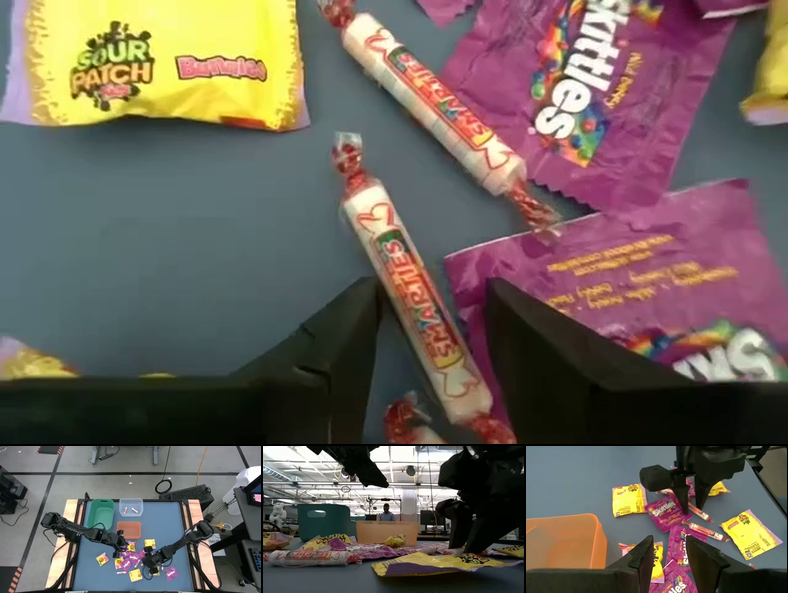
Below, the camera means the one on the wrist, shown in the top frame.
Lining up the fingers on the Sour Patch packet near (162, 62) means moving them 7.2cm to the left and 5.9cm up.
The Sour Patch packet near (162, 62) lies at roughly 10.4cm from the camera.
